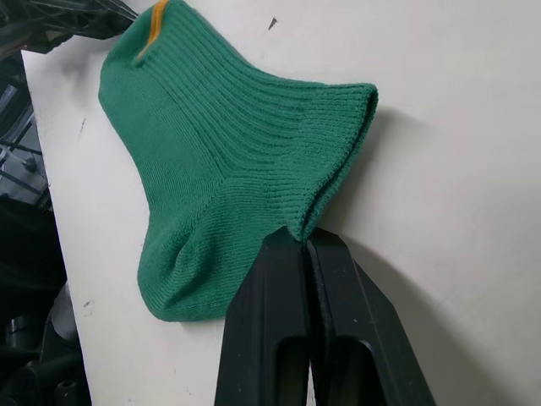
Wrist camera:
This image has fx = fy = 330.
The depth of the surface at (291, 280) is 6.9 centimeters.
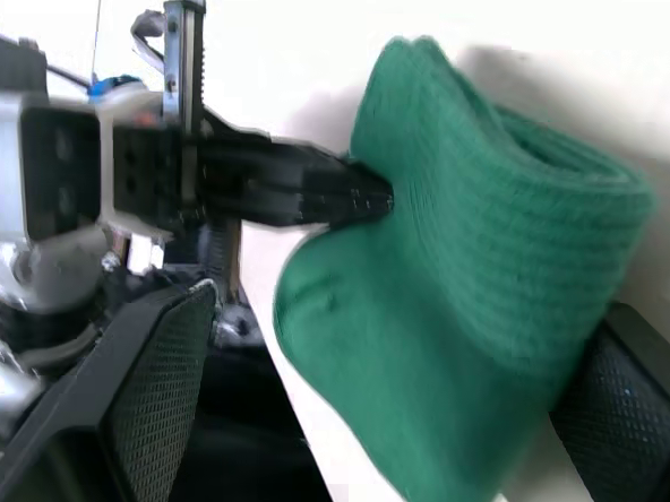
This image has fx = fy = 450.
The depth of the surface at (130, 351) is 6.6 centimeters.
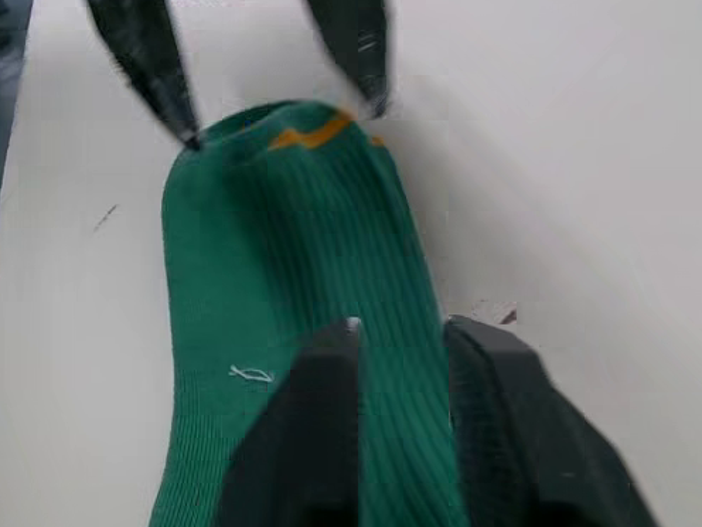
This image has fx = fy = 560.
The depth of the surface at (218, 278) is 17.1 centimeters.
